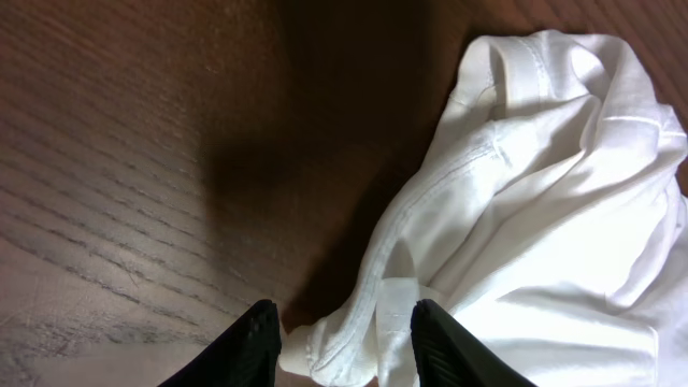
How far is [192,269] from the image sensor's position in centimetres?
13.8

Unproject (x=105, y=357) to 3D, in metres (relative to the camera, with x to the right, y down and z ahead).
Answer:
(-0.093, 0.063, 0.132)

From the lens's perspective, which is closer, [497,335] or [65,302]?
[65,302]

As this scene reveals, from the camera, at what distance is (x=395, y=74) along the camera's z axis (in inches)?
6.07

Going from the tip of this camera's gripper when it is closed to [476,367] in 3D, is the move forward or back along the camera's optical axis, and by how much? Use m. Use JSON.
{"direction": "back", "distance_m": 0.036}

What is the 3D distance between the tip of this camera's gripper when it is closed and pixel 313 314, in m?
0.066

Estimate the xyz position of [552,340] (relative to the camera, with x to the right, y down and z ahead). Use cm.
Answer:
(9.4, 6.7, 15.9)

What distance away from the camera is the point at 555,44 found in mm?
150

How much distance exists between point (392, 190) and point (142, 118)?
105mm

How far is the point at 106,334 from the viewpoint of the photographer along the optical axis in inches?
5.17

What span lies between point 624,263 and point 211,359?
0.187 metres

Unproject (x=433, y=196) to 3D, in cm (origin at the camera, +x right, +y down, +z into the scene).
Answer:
(3.4, 0.1, 13.7)

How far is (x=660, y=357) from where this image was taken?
176 mm

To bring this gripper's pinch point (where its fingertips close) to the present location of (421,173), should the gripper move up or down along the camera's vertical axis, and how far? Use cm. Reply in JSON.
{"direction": "up", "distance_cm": 4.2}

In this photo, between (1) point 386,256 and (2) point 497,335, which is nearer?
(1) point 386,256

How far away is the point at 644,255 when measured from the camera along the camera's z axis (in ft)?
0.556

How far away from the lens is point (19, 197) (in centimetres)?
11.7

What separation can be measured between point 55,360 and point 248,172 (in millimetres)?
98

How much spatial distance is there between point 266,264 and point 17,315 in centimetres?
8.6

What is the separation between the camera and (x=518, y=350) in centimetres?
15.7

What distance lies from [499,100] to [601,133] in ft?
0.133

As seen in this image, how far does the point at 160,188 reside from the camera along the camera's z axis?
0.131 meters

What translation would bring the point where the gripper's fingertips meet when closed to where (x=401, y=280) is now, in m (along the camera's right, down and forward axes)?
(0.021, -0.002, 0.035)

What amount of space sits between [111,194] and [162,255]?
1.14 inches

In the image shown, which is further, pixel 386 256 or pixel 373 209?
pixel 373 209
